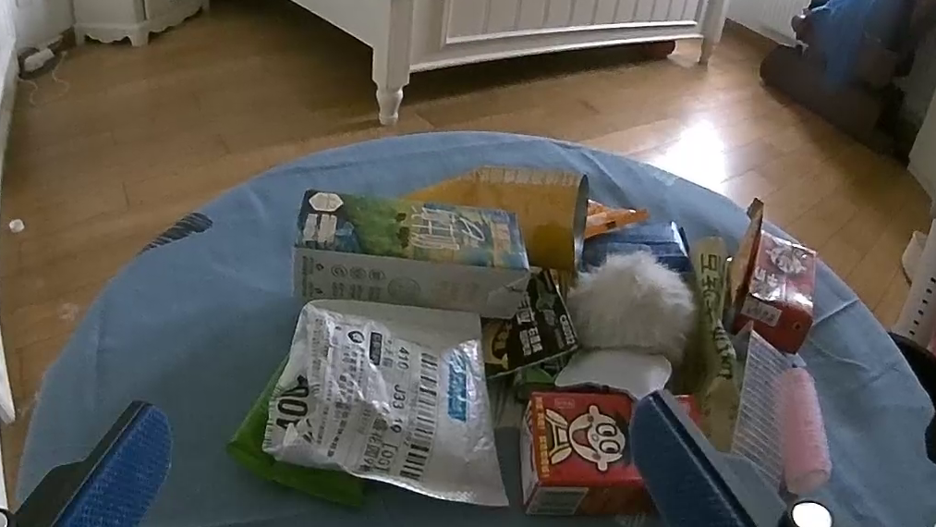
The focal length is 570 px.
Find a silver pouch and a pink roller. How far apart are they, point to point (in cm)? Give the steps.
Silver pouch: at (391, 413), depth ≈ 22.0 cm
Pink roller: at (804, 436), depth ≈ 22.2 cm
Gap across the image ≈ 21.0 cm
Depth gap = 22.2 - 22.0 = 0.2 cm
Distance = √(gap across the image² + depth gap²) = √(21.0² + 0.2²) = 21.0 cm
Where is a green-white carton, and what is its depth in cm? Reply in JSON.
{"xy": [405, 256], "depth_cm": 26.1}
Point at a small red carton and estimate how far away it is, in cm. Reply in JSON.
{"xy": [585, 455], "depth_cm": 20.8}
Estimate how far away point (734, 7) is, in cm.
314.1
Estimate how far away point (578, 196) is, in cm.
29.8
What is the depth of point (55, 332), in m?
1.027
